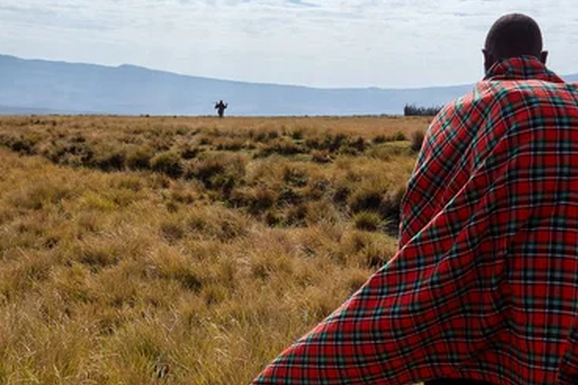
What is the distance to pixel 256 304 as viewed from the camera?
5.58 m

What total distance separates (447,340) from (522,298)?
394 mm

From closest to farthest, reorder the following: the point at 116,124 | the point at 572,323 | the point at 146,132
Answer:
the point at 572,323
the point at 146,132
the point at 116,124

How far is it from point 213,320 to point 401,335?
133 inches

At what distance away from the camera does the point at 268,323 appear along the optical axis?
521 centimetres

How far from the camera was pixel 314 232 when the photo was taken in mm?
8534

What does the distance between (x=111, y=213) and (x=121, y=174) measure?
13.3 ft

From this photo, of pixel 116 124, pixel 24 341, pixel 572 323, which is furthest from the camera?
pixel 116 124

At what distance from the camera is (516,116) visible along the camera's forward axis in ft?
6.79

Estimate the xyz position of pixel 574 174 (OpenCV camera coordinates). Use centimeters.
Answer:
(109, -7, 206)

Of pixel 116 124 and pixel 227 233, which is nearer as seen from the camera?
pixel 227 233

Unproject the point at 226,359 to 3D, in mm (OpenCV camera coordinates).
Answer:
(-491, 1295, 4259)

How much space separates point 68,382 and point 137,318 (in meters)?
1.38

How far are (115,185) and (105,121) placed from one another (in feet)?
69.5

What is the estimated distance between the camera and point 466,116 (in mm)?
2304

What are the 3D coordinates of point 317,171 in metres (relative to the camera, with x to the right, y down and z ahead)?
(0.65, -0.50, 12.39)

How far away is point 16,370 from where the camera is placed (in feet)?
13.3

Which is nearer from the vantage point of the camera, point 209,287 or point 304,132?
point 209,287

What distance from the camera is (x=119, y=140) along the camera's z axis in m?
20.1

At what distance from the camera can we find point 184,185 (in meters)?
12.9

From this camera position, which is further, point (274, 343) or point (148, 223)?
point (148, 223)

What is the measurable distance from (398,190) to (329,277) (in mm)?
3882

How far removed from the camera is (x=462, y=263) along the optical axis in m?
2.21
